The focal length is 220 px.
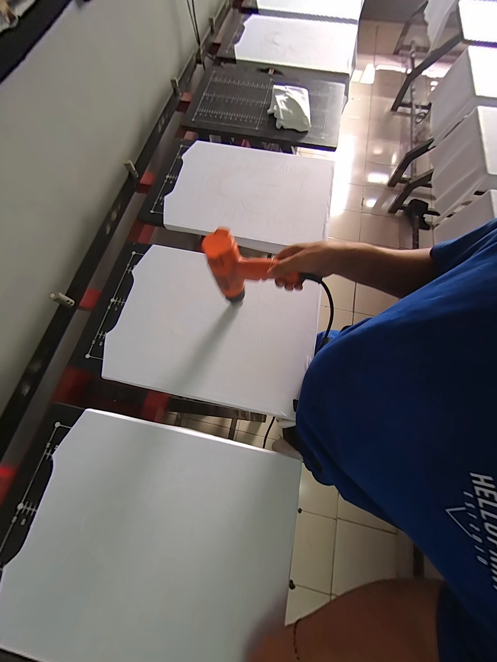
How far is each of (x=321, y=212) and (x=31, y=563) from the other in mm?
1112

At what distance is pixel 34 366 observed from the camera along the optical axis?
54.0cm

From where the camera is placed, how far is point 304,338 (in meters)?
0.588

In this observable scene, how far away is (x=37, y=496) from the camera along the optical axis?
46.8 centimetres

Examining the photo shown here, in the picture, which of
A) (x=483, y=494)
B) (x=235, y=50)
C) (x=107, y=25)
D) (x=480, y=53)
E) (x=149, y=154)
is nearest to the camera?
(x=483, y=494)

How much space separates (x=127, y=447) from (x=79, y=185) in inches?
34.29

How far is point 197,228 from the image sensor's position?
69.6 centimetres

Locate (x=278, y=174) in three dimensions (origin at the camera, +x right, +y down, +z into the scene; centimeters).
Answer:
(11.0, -56.8, 79.7)

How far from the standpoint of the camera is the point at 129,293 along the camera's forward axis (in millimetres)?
626

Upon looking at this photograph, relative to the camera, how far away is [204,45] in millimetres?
1099

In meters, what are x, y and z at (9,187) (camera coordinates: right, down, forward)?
(-0.691, -0.417, 0.637)

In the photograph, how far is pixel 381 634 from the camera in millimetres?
291

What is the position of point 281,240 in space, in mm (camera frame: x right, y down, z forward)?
(102, -282, 684)

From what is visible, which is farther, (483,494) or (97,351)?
(97,351)

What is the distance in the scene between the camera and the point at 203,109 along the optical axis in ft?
2.946

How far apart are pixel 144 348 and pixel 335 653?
2.060 feet

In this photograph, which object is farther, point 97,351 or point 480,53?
point 480,53

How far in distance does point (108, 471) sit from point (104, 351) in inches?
10.75

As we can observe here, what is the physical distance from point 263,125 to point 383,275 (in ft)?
2.879

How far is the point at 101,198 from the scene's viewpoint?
821mm

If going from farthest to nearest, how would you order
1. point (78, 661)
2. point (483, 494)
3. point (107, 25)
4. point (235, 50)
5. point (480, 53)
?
point (480, 53) > point (235, 50) > point (107, 25) > point (78, 661) > point (483, 494)

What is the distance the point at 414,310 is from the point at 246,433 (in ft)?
4.129

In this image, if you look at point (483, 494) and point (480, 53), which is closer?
point (483, 494)
